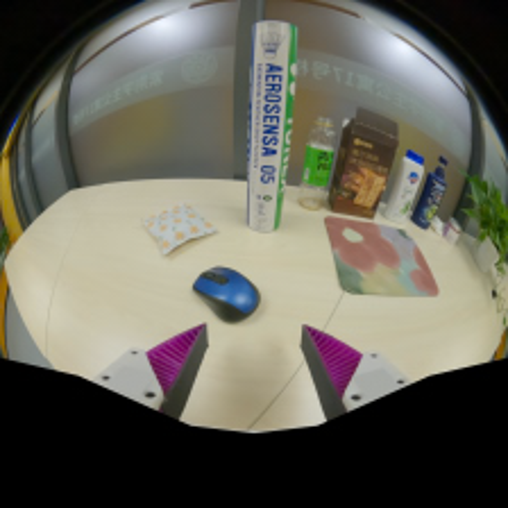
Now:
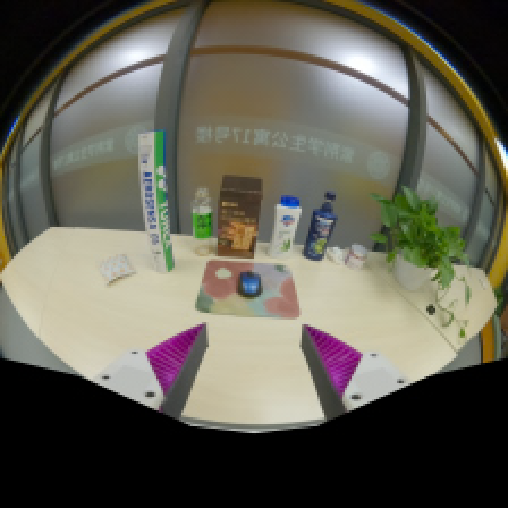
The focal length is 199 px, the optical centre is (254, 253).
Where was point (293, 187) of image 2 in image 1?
hidden
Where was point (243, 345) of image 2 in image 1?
[409, 336]
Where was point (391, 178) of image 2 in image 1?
[466, 157]
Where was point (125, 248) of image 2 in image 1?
[188, 199]
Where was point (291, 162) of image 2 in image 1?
[394, 116]
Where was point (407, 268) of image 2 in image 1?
[485, 249]
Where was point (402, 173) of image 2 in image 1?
[473, 155]
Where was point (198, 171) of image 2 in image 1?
hidden
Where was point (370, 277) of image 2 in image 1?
[462, 254]
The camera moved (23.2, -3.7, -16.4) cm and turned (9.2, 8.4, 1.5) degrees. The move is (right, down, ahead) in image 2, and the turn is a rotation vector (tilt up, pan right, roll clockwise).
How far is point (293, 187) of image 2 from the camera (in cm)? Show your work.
In image 1: hidden, so can't triangulate
Estimated depth ≈ 71.9 cm
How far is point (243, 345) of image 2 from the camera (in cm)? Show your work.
In image 1: (409, 336)
Lens distortion: too large to triangulate
Estimated depth ≈ 38.2 cm
